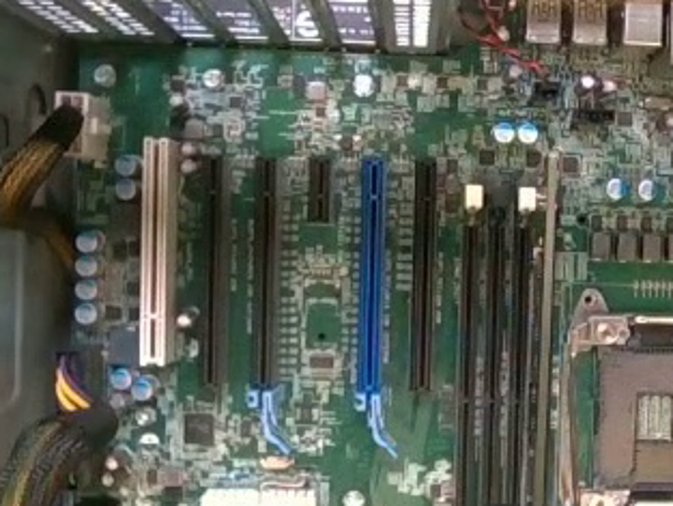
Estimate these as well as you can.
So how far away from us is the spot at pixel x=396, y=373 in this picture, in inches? 13.3
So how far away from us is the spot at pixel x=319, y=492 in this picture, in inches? 13.4
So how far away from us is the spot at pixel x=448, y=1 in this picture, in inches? 10.3
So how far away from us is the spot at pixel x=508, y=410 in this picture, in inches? 13.0
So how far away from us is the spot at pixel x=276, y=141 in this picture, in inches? 13.5
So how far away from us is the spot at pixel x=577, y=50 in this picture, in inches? 12.9
